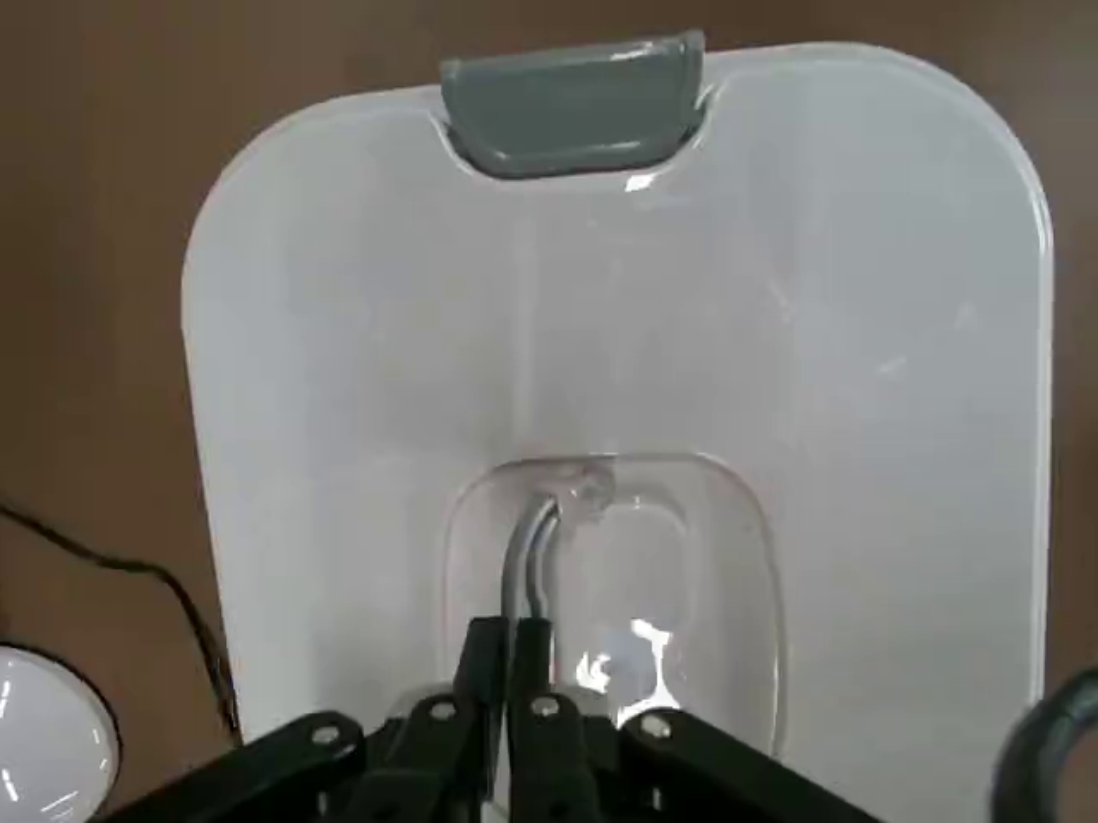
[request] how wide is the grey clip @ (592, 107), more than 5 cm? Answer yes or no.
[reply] No.
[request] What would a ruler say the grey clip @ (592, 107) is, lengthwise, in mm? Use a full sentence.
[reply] The length of the grey clip @ (592, 107) is about 57 mm.
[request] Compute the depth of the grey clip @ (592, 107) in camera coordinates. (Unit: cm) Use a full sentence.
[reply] The grey clip @ (592, 107) sits 15.2 cm from the camera.
